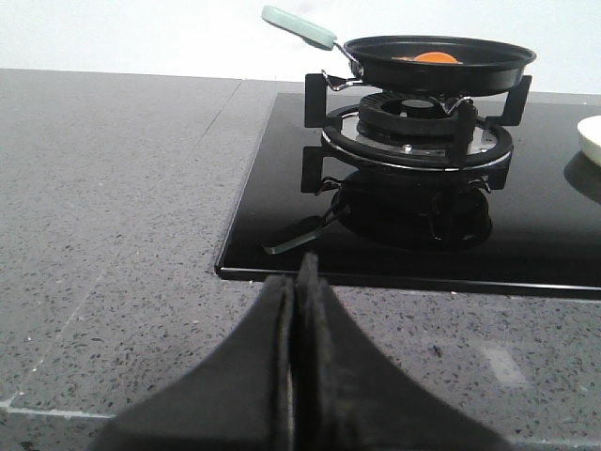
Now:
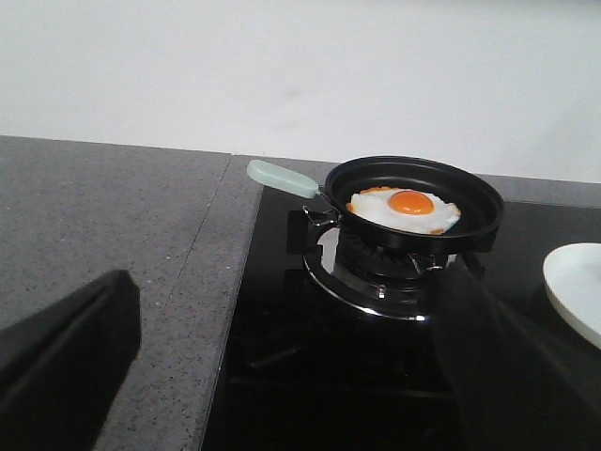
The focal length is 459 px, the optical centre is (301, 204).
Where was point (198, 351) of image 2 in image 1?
[217, 194]
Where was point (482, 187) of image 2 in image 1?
[508, 52]
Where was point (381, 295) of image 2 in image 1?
[407, 152]
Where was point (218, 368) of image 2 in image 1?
[239, 201]
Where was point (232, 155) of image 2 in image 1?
[243, 80]
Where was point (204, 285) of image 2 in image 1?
[220, 155]
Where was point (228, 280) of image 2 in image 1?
[245, 152]
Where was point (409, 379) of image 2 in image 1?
[443, 208]
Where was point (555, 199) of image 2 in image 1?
[580, 104]
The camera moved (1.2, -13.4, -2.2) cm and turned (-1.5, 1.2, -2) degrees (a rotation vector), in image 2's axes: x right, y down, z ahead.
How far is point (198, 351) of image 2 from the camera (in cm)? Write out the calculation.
Match in image 1: (217, 194)
Lens distortion: small
With the camera's turn undone = (217, 194) rotated by (1.5, -1.2, 2) degrees = (208, 179)
Shift in y = 179 - 351 = -172 px
Pixels from centre = 179 - 204 = -25 px
Depth = (focal length · move down - pixels from centre · move ahead) / shift = (459 · (-13.4) - (-25) · (-2.2)) / (-172) = (-6150.6 - 55) / (-172) = -6205.6 / (-172) = 36.1 cm
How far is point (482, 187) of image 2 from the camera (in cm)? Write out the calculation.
Match in image 1: (508, 52)
Lens distortion: small
With the camera's turn undone = (508, 52) rotated by (1.5, -1.2, 2) degrees = (504, 47)
Shift in y = 47 - 187 = -140 px
Pixels from centre = 47 - 204 = -157 px
Depth = (focal length · move down - pixels from centre · move ahead) / shift = (459 · (-13.4) - (-157) · (-2.2)) / (-140) = (-6150.6 - 345.4) / (-140) = -6496 / (-140) = 46.4 cm
